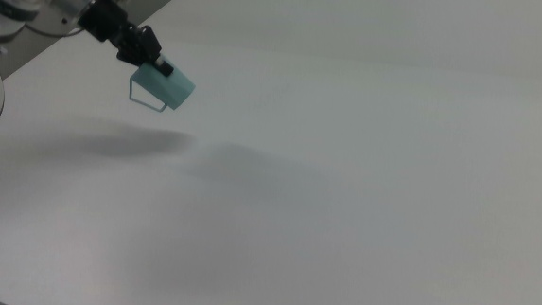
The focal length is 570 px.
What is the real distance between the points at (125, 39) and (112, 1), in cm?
7.3
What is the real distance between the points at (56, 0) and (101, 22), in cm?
8.3
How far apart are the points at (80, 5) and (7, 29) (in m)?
0.128
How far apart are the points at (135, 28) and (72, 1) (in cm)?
11.5
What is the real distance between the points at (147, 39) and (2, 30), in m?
0.233
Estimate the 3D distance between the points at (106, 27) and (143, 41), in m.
0.068
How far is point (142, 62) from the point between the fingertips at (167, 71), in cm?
5.1
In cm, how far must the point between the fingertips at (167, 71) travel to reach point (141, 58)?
5.5
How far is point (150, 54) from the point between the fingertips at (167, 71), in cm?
5.7
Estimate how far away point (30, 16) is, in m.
0.954
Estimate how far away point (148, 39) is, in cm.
104.7
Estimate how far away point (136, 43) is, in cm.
106.1
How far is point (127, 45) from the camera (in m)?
1.066
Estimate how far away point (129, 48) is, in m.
1.082
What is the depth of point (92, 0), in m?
1.026
